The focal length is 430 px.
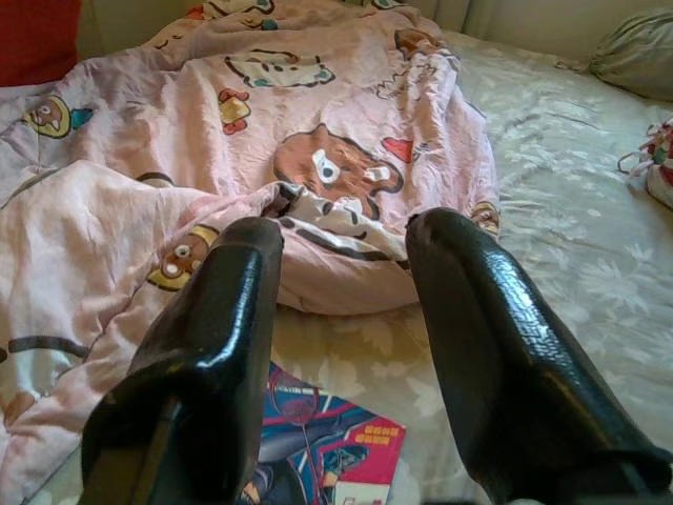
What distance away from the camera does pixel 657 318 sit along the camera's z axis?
539 millimetres

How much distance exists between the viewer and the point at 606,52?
110.7cm

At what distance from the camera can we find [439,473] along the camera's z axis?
0.358 metres

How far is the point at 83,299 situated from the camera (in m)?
0.371

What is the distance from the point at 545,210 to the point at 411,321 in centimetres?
35.2

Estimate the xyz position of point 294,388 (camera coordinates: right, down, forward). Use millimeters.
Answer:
(-35, 127, 383)

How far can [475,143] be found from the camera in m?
0.716

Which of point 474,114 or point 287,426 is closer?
point 287,426

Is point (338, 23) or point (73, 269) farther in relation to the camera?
point (338, 23)

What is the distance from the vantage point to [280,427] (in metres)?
0.356

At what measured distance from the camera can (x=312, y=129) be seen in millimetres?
697

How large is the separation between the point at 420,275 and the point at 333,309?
351 mm

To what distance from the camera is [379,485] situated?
0.338 m

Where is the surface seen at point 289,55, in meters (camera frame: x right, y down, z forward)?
(-0.093, -0.411, 0.896)

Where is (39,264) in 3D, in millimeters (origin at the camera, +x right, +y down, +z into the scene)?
(-248, 13, 357)

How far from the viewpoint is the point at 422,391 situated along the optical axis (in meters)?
0.412

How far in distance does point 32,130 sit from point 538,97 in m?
1.018

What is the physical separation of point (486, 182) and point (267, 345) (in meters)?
0.628

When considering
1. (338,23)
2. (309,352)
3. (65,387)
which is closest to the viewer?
(65,387)

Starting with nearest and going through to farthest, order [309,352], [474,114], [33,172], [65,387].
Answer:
1. [65,387]
2. [309,352]
3. [33,172]
4. [474,114]

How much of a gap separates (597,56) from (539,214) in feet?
2.492

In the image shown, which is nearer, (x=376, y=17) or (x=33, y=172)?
(x=33, y=172)

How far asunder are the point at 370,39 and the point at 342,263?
722 mm
